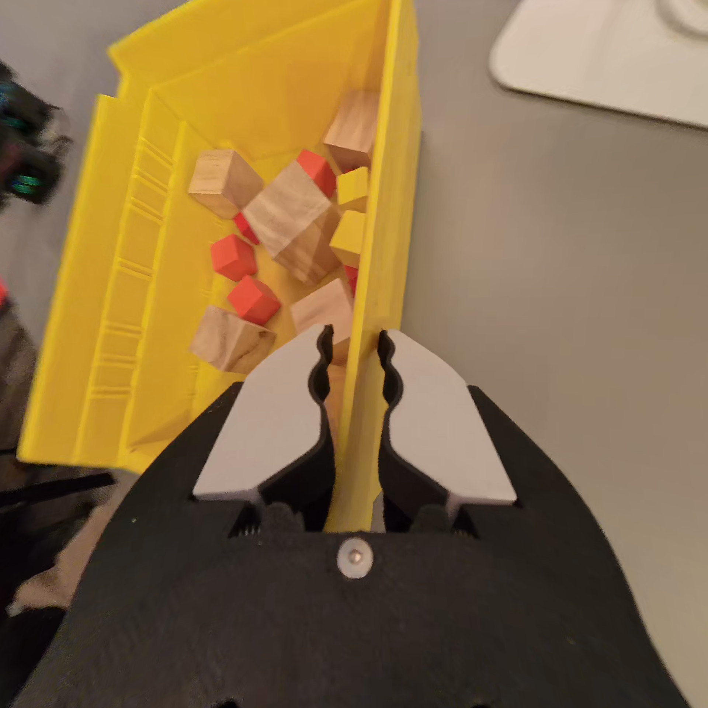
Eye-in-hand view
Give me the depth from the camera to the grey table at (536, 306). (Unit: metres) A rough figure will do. 0.18
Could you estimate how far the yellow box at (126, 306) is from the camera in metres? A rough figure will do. 0.21
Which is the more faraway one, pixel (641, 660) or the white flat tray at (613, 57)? white flat tray at (613, 57)
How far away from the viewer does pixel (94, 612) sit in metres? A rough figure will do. 0.05
